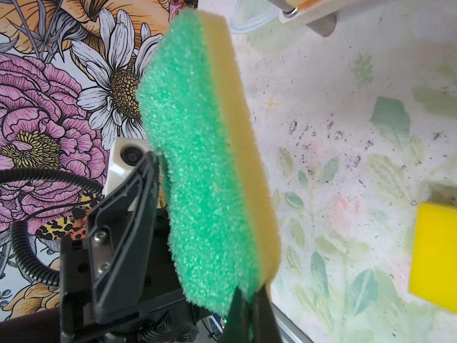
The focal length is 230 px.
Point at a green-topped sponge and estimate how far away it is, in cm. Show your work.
Location: (223, 243)
Endpoints: (171, 25), (236, 286)
Size in the image = √((236 − 171)² + (286 − 25)²) = 269 px
Real size ≈ 10.3 cm
Depth = focal length × real size / size in the image = 230 × 10.3 / 269 = 8.8 cm
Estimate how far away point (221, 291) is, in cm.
9.5
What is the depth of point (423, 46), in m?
0.20
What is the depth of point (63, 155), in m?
0.49
